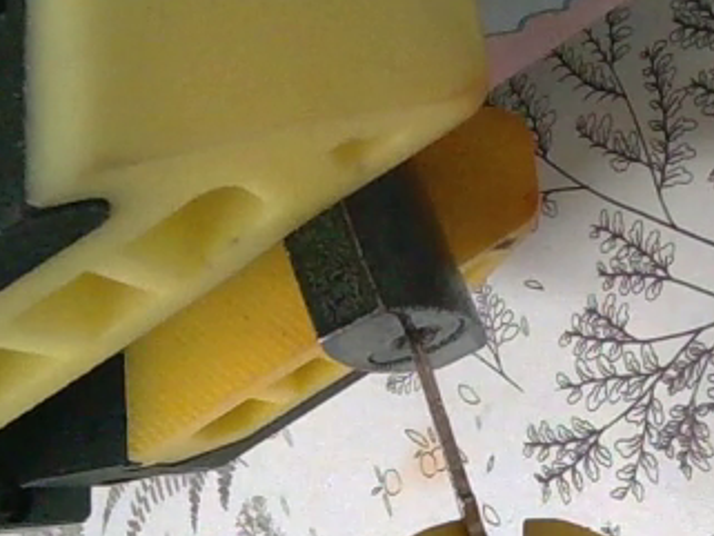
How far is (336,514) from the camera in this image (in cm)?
20.7

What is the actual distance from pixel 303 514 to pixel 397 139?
15.1 cm

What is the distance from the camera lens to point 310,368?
0.117 metres

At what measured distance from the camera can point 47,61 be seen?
61mm

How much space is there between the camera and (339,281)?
0.300 ft

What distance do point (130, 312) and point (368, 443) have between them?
12.4cm

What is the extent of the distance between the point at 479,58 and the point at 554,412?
0.272ft

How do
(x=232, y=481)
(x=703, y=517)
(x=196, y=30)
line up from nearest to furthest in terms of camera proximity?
1. (x=196, y=30)
2. (x=703, y=517)
3. (x=232, y=481)

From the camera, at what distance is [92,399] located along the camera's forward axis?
4.78 inches

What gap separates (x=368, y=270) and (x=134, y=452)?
4.9 centimetres

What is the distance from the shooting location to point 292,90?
0.073 meters

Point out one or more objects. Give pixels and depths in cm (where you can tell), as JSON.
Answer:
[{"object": "key", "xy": [454, 461]}, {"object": "padlock", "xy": [379, 288], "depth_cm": 9.0}]

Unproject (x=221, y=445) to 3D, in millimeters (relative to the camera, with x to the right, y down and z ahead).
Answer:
(-19, 25, 129)

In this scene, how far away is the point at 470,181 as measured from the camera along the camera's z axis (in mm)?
118

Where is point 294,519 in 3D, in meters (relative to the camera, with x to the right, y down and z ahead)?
(-0.015, 0.062, 0.221)

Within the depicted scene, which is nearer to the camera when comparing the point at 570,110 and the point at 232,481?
the point at 570,110

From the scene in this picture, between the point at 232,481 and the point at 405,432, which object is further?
the point at 232,481

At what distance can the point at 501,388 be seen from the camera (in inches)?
6.59
